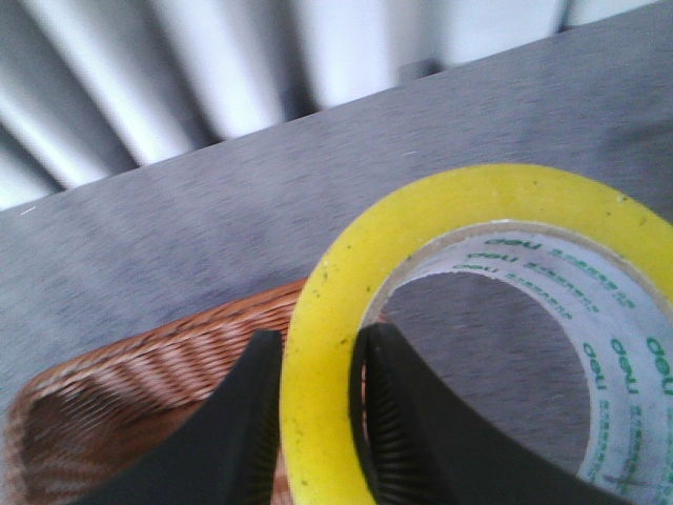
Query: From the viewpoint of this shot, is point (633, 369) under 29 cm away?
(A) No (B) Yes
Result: B
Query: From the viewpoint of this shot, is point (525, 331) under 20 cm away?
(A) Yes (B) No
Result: B
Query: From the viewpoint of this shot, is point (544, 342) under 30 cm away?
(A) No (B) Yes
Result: A
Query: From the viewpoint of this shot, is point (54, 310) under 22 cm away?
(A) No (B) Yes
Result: A
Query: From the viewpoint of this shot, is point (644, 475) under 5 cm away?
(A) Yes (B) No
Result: B
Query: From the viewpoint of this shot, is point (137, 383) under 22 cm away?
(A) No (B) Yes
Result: A
